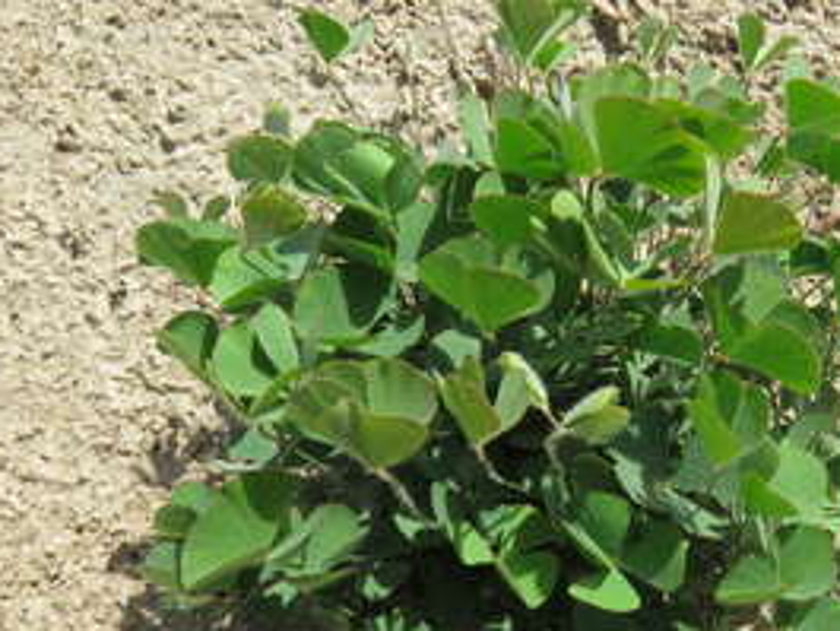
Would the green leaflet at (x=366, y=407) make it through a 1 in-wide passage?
yes
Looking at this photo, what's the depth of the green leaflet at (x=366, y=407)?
23.0 cm
